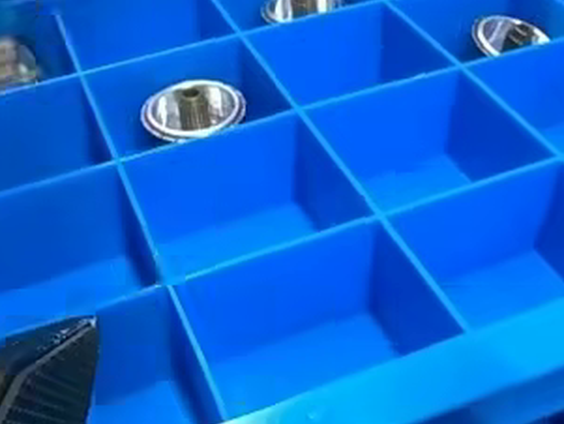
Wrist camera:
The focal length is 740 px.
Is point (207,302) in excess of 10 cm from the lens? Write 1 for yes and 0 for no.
1
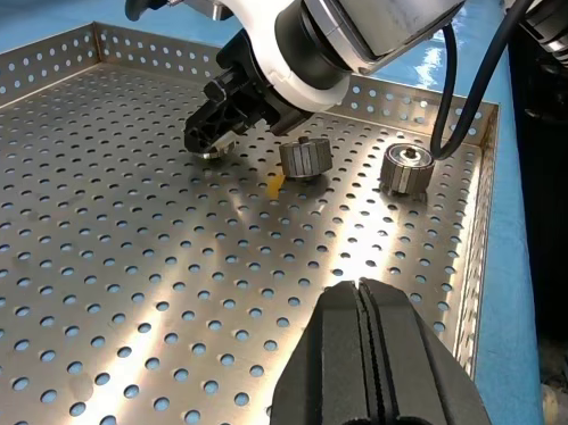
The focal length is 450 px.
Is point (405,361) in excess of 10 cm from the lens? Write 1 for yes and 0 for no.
0
